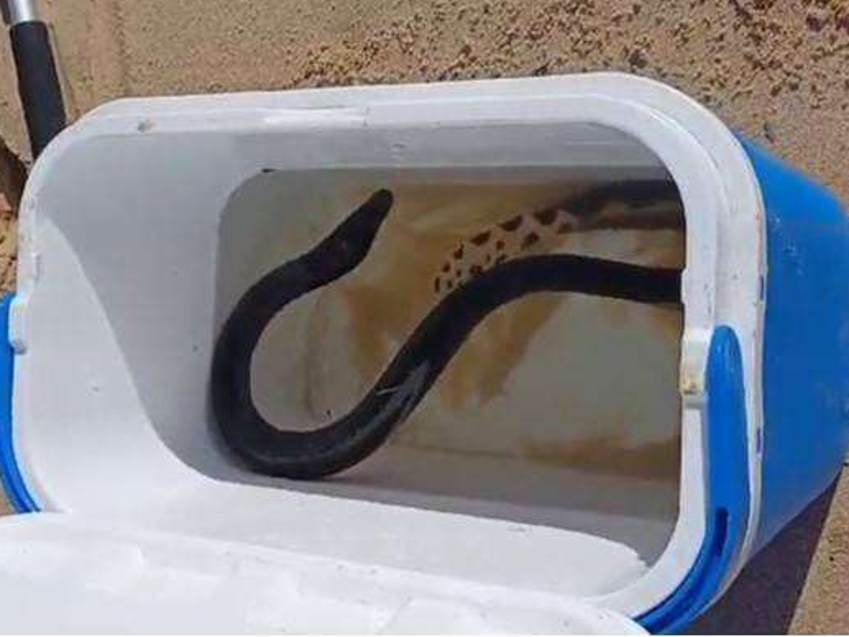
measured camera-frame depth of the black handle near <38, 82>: 1.43 meters
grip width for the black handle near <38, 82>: 0.03 meters
